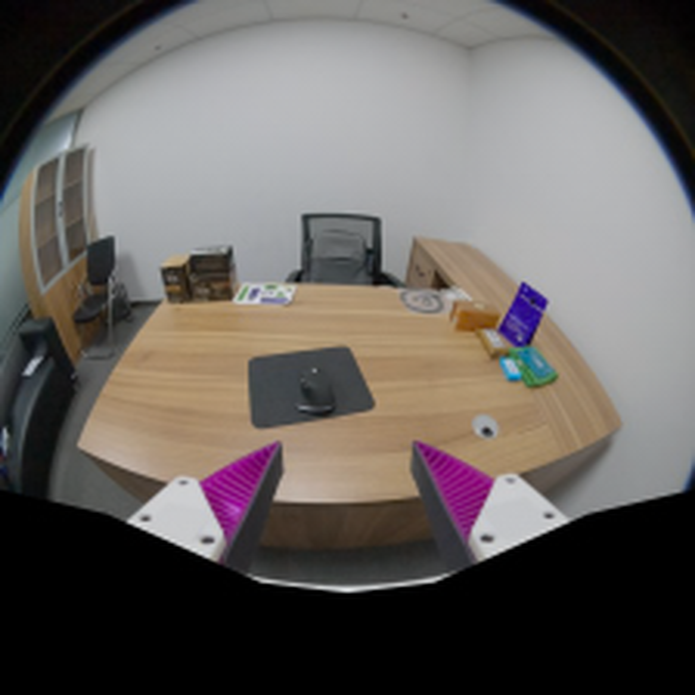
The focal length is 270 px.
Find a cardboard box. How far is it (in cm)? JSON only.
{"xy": [175, 271], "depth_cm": 72.4}
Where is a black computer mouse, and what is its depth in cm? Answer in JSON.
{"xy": [314, 386], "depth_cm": 53.5}
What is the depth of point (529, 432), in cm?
51.7
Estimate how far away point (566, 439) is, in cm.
49.2
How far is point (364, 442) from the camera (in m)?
0.494
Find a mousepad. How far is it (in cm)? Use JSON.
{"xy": [274, 380], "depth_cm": 59.2}
